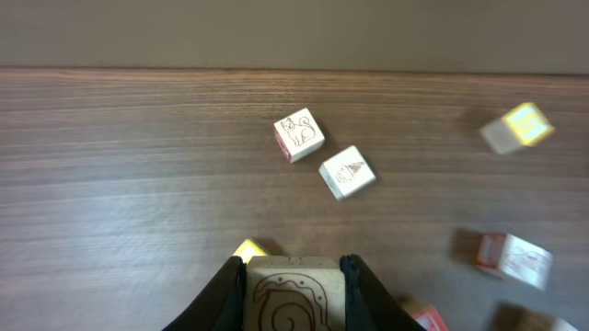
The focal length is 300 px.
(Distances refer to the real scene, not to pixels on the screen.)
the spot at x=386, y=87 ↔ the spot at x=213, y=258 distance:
21.5 cm.
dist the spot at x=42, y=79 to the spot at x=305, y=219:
26.7 cm.
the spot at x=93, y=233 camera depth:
24.1 cm.
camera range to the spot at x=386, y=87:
27.8 cm.
